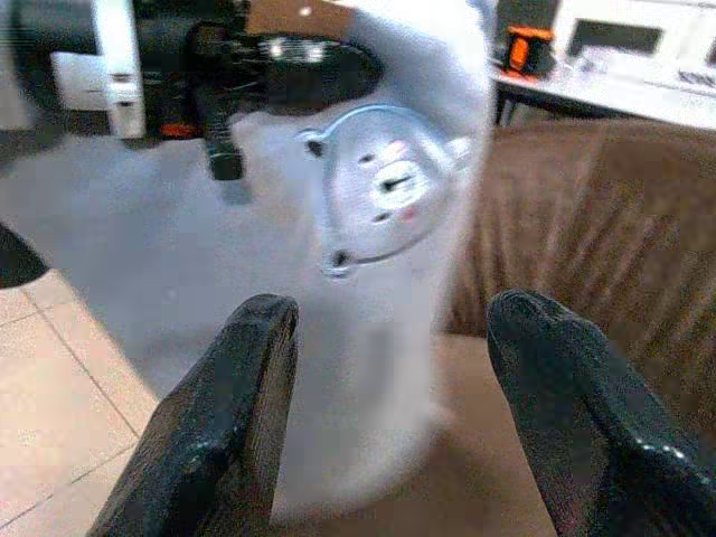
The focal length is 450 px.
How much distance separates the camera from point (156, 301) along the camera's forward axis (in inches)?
9.88

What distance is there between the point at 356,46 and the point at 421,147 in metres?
0.064

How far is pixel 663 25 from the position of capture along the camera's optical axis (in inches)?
48.90

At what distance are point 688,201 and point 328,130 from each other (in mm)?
573

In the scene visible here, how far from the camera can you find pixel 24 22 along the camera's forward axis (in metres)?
0.168

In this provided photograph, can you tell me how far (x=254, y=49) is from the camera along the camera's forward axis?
0.198 meters

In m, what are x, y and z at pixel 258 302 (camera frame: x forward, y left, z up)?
(0.091, 0.020, -0.007)

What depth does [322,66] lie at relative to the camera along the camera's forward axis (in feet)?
0.696

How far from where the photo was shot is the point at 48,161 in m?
0.205

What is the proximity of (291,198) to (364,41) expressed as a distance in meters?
0.088

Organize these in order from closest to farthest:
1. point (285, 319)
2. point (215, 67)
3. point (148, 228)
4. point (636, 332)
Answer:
point (285, 319) → point (215, 67) → point (148, 228) → point (636, 332)

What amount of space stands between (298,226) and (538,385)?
194mm

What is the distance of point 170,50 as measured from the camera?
18.4 centimetres

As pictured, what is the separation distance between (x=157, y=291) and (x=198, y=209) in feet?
0.174

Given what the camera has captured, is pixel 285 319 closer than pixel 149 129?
Yes

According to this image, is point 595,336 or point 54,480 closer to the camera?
point 595,336

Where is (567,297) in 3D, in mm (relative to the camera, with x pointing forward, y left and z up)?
(673, -318, -47)

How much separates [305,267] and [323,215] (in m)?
0.034

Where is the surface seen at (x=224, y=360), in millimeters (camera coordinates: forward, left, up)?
(71, 21, -15)

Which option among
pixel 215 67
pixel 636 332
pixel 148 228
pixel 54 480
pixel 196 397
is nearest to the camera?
pixel 196 397

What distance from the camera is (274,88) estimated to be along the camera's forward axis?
212 millimetres

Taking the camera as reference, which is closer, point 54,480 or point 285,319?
point 285,319

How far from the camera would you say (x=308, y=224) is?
255 mm
